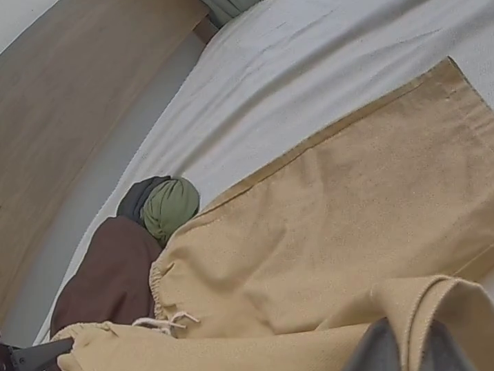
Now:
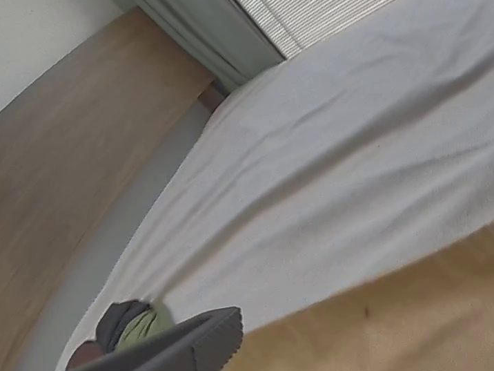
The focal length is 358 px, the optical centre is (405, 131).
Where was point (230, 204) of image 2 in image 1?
[237, 99]
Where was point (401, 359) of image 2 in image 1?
[370, 150]
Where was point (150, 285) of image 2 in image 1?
[169, 165]
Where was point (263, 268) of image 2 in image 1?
[269, 130]
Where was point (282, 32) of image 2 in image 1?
out of view
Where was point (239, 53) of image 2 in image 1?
out of view
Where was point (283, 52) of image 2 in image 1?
out of view
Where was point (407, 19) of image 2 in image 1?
out of view
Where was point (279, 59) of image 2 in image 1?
out of view
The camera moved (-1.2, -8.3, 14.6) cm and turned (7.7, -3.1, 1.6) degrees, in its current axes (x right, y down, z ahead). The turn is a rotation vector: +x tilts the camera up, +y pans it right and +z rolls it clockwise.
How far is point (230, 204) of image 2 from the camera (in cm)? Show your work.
Match in image 1: (237, 99)
Lens distortion: too large to triangulate
Depth: about 55.4 cm
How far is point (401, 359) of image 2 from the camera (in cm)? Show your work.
Match in image 1: (370, 150)
Lens distortion: too large to triangulate
Depth: about 21.6 cm
